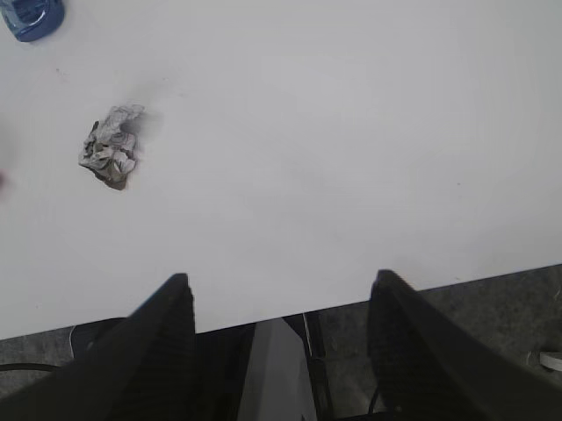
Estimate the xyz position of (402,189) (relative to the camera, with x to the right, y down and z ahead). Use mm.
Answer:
(89, -4, 318)

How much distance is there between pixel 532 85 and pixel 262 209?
0.212 metres

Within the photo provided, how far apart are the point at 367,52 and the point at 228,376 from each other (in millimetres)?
625

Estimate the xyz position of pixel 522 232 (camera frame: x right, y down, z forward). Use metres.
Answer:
(0.175, 0.028, 0.317)

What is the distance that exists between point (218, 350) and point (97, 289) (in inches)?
18.95

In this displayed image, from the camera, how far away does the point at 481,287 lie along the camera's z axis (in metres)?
1.036

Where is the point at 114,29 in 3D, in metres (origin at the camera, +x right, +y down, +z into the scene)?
(-0.124, -0.122, 0.321)

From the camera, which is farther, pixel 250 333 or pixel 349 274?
pixel 250 333

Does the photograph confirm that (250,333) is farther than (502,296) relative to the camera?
No

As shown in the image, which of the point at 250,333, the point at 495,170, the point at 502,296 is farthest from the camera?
the point at 502,296

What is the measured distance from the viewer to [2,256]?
1.108ft

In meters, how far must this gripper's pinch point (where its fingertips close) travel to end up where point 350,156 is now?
0.211

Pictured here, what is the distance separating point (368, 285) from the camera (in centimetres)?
32.5

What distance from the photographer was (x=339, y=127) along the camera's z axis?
0.317m

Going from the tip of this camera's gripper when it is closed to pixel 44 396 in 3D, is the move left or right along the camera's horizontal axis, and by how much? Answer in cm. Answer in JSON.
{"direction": "left", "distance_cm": 3.5}

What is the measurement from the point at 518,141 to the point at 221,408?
1.972ft

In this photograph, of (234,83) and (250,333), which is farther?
(250,333)

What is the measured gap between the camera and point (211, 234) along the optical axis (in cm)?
32.8

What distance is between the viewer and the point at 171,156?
32.6cm

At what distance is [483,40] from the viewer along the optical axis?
0.308 m

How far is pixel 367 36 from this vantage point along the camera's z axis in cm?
31.2

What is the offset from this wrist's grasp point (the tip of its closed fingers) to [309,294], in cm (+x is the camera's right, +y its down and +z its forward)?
(2.2, 5.1, 20.7)

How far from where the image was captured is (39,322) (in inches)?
13.39

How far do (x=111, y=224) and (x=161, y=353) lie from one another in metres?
0.263

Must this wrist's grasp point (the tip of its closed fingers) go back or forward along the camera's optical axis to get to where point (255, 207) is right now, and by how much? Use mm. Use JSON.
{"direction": "forward", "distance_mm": 204}

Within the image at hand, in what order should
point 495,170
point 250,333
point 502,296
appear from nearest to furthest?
1. point 495,170
2. point 250,333
3. point 502,296

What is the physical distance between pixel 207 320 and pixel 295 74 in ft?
0.649
